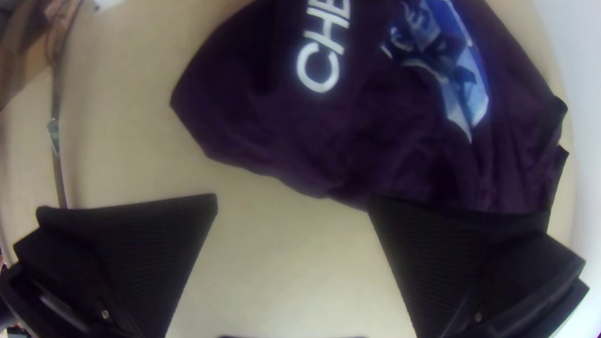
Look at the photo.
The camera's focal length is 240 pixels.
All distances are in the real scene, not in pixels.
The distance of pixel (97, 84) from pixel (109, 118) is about 4.4 centimeters.
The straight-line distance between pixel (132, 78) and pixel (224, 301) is 22.0 centimeters.
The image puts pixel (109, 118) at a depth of 17.2 centimeters.
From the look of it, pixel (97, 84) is 16.9 centimeters from the camera.
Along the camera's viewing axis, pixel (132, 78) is 17.2 centimeters out.
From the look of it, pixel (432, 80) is 15.7 centimeters from the camera.
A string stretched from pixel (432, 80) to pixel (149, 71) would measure 23.9 centimeters.
